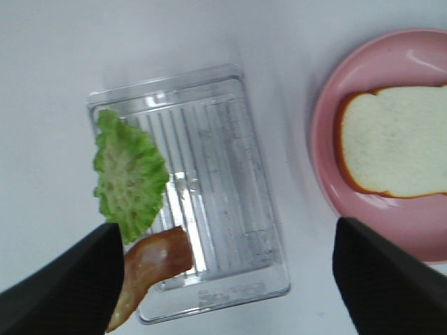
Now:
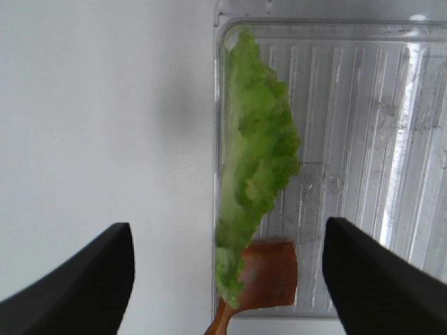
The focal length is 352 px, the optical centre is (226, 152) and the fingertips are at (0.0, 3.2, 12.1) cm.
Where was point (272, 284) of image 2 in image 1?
[175, 257]
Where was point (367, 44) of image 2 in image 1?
[183, 105]
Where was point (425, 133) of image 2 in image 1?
[231, 143]
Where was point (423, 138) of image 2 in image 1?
[231, 146]
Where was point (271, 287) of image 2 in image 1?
[175, 260]
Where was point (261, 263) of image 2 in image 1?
[166, 244]
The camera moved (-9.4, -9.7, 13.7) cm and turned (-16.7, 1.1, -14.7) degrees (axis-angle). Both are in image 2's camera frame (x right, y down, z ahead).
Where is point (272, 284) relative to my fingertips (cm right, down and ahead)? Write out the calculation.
Match in image 1: (175, 257)
Lens distortion: small
Corrected for the turn = (175, 257) rotated by (16.7, -1.1, 14.7) degrees = (159, 136)
Shift in y = 136 − 284 = -148 px
Pixels from centre = 136 − 152 = -16 px
Depth = (focal length × move down − pixels from centre × move ahead) ÷ shift = (352 × (-9.7) − (-16) × 13.7) ÷ (-148) = (-3414.4 − (-219.2)) ÷ (-148) = -3195.2 ÷ (-148) = 21.6 cm
Right of the camera = (x − centre x) × depth ÷ focal length = (272 − 226) × 21.6 ÷ 352 = 2.8 cm
Down from the camera = (y − centre y) × depth ÷ focal length = (284 − 152) × 21.6 ÷ 352 = 8.1 cm
Offset = (right, down, depth) − fingertips = (2.8, 8.1, 21.6) − (0.0, 3.2, 12.1) = (2.8, 4.9, 9.5) cm
Between the fingers? no
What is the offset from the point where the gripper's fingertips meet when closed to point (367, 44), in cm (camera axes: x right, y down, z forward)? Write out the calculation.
Match in image 1: (183, 105)
Lens distortion: small
Corrected for the turn = (183, 105) rotated by (16.7, -1.1, 14.7) degrees = (200, -18)
Shift in x = 200 − 367 = -167 px
Pixels from centre = 200 − 226 = -26 px
Depth = (focal length × move right − pixels from centre × move ahead) ÷ shift = (352 × (-9.4) − (-26) × 13.7) ÷ (-167) = (-3308.8 − (-356.2)) ÷ (-167) = -2952.6 ÷ (-167) = 17.7 cm
Right of the camera = (x − centre x) × depth ÷ focal length = (367 − 226) × 17.7 ÷ 352 = 7.1 cm
Down from the camera = (y − centre y) × depth ÷ focal length = (44 − 152) × 17.7 ÷ 352 = -5.4 cm
Offset = (right, down, depth) − fingertips = (7.1, -5.4, 17.7) − (0.0, 3.2, 12.1) = (7.1, -8.6, 5.6) cm
Between the fingers? no
